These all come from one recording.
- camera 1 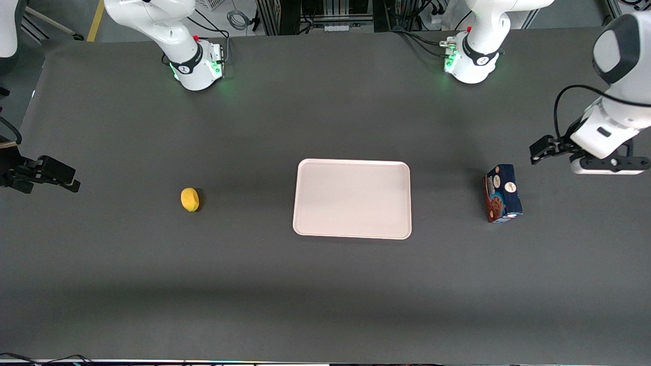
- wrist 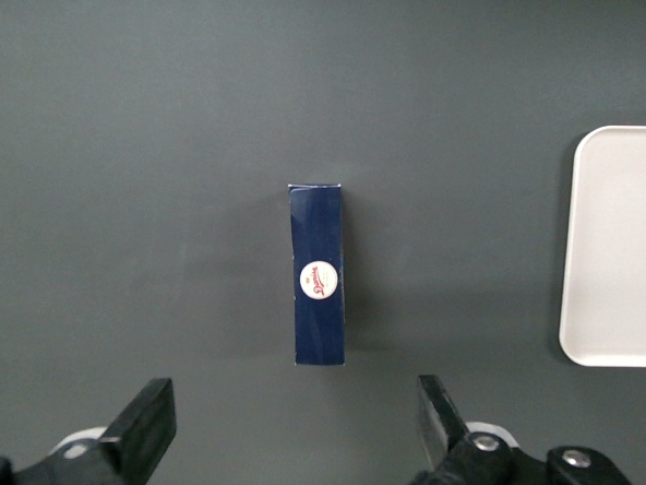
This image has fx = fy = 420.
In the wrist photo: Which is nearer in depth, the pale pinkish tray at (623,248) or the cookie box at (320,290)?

The cookie box

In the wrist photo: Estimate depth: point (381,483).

50.6 cm

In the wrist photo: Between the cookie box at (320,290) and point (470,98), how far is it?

26.6 cm

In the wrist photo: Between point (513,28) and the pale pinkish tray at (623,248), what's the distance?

26.7 cm

